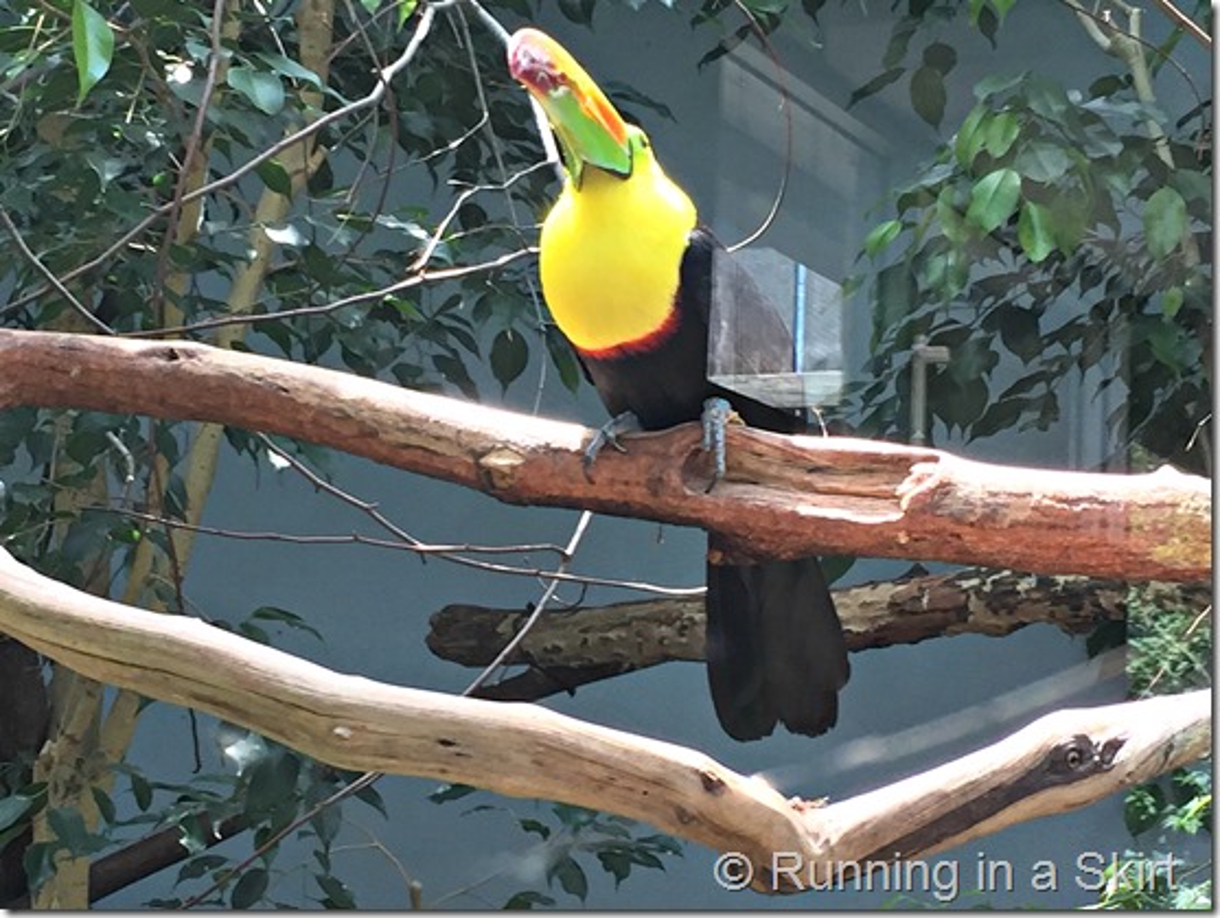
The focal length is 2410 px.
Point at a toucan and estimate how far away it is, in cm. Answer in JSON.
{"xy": [660, 377], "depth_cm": 148.5}
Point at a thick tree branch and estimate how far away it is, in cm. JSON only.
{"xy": [861, 616], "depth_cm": 153.3}
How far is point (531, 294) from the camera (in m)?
1.560
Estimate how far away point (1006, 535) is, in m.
1.360
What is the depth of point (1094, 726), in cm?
135.9
